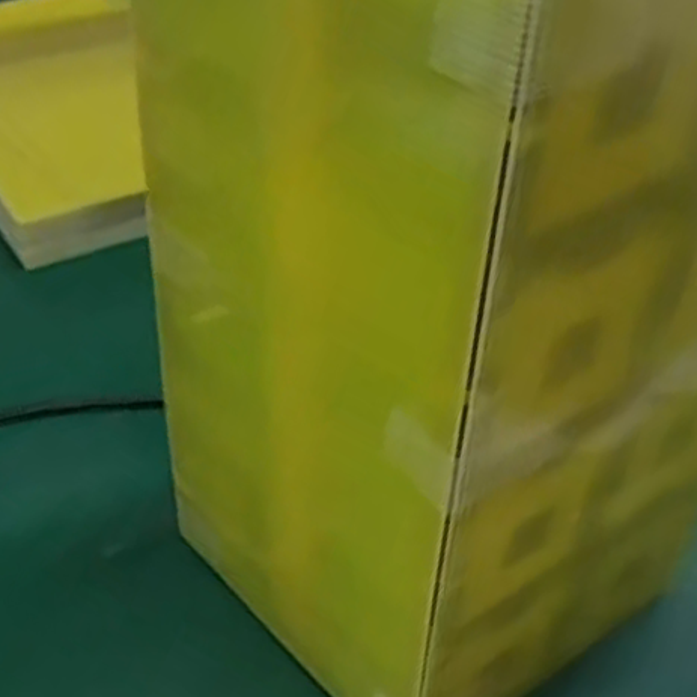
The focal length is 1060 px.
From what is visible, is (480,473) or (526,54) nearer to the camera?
(526,54)

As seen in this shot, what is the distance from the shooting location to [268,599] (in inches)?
15.31

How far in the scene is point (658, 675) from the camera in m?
0.398

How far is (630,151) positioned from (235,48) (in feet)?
0.331

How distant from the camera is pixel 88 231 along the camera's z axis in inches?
22.44

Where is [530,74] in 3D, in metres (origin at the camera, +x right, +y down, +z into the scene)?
(0.034, -0.050, 0.204)

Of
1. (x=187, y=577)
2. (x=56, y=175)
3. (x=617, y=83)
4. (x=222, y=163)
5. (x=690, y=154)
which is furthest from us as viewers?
(x=56, y=175)

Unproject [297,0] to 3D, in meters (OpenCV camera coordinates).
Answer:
(-0.012, -0.078, 0.248)

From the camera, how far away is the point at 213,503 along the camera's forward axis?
394 millimetres

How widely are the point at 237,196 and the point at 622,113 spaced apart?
0.362 feet

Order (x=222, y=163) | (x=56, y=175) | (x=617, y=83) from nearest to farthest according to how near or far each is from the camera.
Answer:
1. (x=617, y=83)
2. (x=222, y=163)
3. (x=56, y=175)

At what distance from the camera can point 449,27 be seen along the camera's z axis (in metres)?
0.211

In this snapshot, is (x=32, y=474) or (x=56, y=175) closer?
(x=32, y=474)

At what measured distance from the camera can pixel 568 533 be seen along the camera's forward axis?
328 mm

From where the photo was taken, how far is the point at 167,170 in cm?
32.1

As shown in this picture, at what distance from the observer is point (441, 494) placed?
0.272 meters

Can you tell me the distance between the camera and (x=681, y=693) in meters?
0.392

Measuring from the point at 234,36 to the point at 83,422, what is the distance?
25.9 cm

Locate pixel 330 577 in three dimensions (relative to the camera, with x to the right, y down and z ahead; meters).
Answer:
(-0.006, 0.075, 0.344)

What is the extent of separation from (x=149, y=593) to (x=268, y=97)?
9.31 inches

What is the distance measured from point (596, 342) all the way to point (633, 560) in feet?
0.478

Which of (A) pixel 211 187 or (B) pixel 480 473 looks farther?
(A) pixel 211 187

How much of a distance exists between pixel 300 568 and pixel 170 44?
0.567 ft
